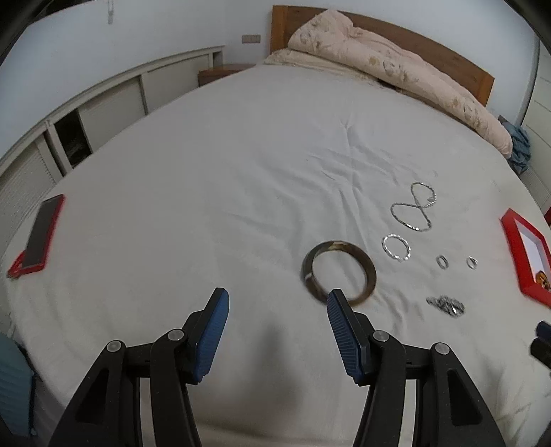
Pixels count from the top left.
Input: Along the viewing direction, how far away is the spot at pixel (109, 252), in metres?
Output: 0.210 metres.
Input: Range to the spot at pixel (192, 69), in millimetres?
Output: 1275 millimetres.
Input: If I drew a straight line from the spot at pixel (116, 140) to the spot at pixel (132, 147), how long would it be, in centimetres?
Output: 10.6 centimetres.
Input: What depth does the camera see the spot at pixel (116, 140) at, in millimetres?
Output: 413 millimetres.
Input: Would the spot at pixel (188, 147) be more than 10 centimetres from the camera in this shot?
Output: Yes.
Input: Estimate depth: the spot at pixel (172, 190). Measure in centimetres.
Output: 28.3 centimetres.
